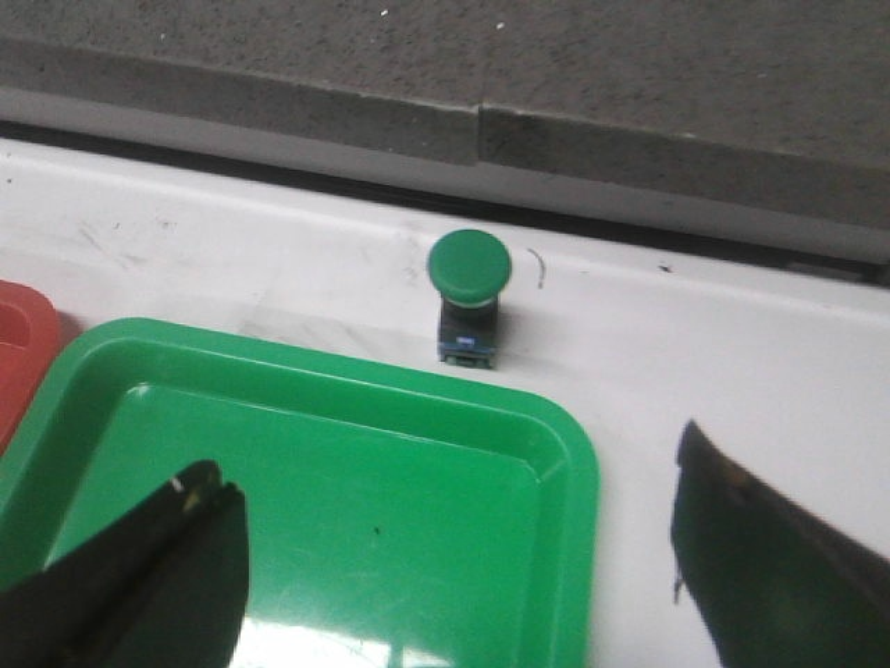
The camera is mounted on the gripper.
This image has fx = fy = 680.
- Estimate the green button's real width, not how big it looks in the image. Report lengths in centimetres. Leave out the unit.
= 3.7
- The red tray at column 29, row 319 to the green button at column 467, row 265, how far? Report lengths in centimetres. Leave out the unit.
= 22.3
